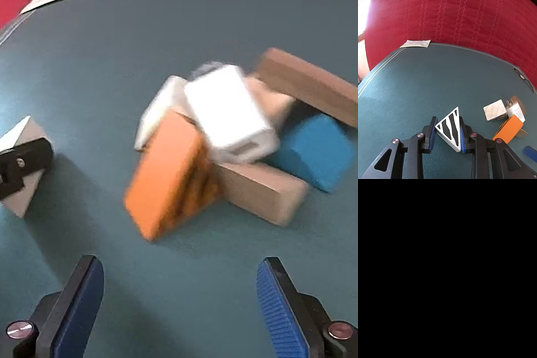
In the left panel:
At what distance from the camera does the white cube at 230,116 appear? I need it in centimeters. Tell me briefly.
I'd estimate 15.6 centimetres.

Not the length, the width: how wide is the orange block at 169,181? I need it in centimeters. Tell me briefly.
4.0 centimetres wide.

